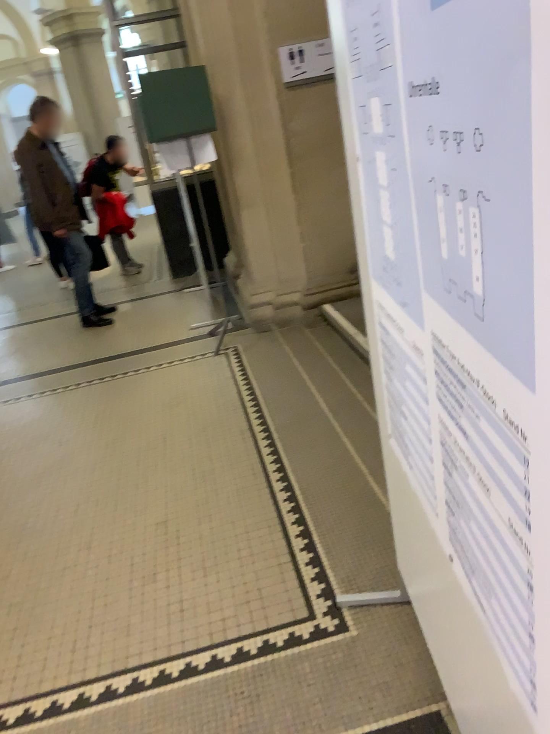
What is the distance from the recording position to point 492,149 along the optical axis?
21.4 inches

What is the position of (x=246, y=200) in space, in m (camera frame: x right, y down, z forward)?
(-0.22, -1.19, 4.43)

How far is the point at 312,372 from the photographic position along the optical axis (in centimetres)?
367

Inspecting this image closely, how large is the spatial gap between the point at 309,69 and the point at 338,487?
274 centimetres

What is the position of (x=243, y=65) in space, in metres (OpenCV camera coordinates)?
(-0.21, -1.95, 3.99)

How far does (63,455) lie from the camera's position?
324 centimetres

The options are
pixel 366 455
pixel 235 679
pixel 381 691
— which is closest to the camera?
pixel 381 691

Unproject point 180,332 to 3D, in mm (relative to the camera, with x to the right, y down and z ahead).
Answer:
(-752, -254, 4809)

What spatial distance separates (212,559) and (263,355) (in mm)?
1981

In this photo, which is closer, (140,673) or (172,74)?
(140,673)

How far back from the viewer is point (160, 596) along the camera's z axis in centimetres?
211

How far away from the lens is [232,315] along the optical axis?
16.2 feet

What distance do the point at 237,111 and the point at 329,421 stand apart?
235cm

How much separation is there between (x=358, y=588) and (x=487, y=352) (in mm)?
1493

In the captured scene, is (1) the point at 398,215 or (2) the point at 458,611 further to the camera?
(2) the point at 458,611

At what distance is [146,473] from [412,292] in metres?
2.19

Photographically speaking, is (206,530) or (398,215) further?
(206,530)

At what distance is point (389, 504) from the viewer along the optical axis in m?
1.70

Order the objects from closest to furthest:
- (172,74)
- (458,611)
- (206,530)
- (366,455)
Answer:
1. (458,611)
2. (206,530)
3. (366,455)
4. (172,74)

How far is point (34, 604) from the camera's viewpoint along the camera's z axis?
2188 mm

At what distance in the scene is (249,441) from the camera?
3012 mm

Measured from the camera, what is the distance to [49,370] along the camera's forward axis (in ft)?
14.8

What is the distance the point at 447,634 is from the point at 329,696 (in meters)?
0.56
